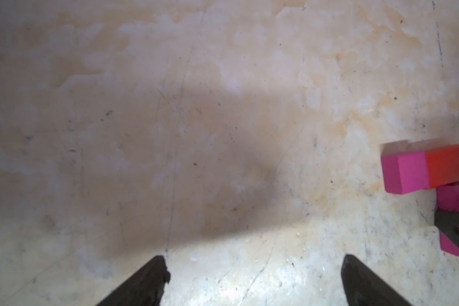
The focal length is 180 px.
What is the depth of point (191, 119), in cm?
12.3
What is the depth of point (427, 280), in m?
0.17
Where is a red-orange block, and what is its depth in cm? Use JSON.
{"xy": [450, 161], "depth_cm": 15.9}
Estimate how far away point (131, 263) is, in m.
0.11
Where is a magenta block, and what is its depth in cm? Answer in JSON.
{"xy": [404, 168], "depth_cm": 14.7}
